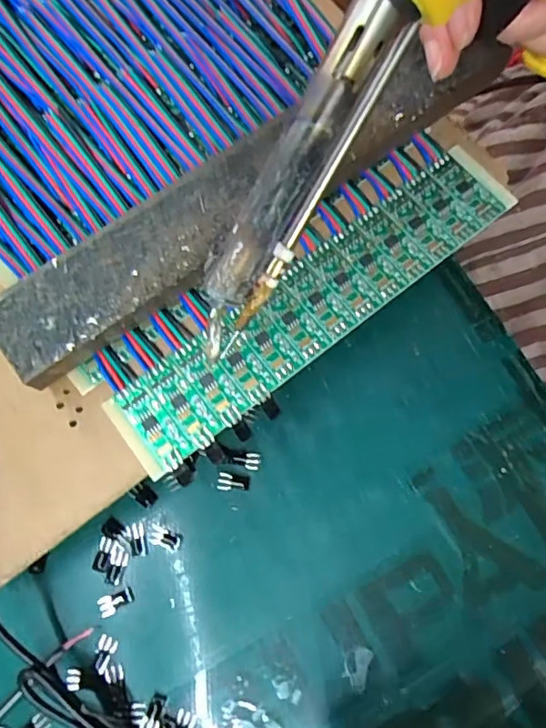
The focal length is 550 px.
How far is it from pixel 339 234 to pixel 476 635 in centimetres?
15.5

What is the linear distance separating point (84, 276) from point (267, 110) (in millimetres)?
102

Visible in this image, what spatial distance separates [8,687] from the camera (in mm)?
196

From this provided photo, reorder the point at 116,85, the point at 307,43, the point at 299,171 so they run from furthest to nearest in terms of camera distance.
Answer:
the point at 307,43, the point at 116,85, the point at 299,171

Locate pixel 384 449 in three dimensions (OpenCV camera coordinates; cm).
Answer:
(4.5, 3.4, 21.8)

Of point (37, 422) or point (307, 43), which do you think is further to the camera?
point (307, 43)

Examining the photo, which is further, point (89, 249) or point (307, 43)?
point (307, 43)

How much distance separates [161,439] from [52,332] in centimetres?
4.9

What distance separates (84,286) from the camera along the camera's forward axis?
179 millimetres

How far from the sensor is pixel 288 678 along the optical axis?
0.19 meters

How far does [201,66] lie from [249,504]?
0.17 metres

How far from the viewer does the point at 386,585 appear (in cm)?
20.3

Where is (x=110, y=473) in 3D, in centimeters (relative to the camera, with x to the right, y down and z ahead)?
(-5.5, 3.7, 18.4)

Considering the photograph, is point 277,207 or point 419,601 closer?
point 277,207

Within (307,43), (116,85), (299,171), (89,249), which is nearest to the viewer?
(299,171)

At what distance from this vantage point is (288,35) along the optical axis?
22.5cm

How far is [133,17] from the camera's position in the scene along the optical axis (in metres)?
0.21

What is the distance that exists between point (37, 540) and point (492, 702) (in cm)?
16.6

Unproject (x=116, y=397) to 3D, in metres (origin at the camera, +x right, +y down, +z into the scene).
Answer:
(-0.054, 0.011, 0.188)

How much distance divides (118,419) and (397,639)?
0.13 meters

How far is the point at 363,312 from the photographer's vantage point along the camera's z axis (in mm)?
196

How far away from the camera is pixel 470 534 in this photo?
0.21 m

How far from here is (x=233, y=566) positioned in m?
0.20
